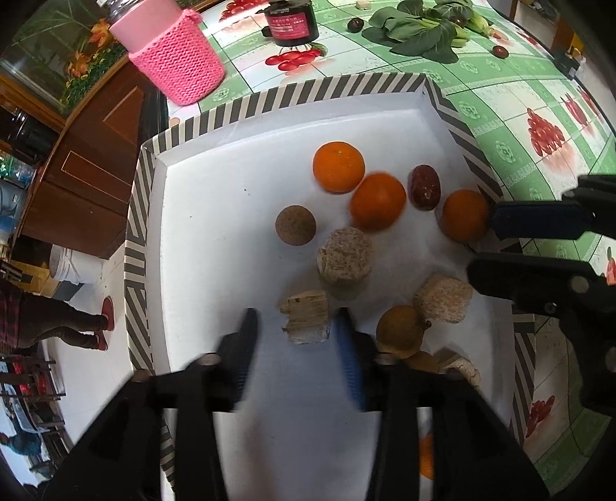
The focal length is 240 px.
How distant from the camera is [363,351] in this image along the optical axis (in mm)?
81

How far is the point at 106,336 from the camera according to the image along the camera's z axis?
1099 millimetres

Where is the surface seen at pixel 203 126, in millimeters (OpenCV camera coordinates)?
(-69, -93, 147)

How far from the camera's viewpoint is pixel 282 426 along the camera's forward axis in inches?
4.58

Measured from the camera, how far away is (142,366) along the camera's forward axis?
10.9 cm

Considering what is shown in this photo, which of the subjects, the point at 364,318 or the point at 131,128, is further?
the point at 131,128

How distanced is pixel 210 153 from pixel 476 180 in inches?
7.61

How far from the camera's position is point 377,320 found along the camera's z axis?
0.123 metres

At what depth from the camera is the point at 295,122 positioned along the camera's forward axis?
0.159m

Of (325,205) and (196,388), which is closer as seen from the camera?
(196,388)

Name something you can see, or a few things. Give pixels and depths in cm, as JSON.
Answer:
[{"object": "tan block", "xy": [305, 316], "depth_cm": 10.8}, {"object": "tray", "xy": [216, 216], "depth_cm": 15.5}]

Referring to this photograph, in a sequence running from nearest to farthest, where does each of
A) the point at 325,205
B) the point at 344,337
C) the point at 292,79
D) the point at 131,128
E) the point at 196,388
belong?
the point at 196,388 < the point at 344,337 < the point at 325,205 < the point at 292,79 < the point at 131,128

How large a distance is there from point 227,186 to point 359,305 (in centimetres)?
11.8

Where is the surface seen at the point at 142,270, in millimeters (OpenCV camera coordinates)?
(-101, 11, 131)

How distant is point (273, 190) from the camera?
15.2 cm

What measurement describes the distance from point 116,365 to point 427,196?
1676 mm

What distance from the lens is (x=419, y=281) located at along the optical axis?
12.3cm

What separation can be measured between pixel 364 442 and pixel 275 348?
0.084m
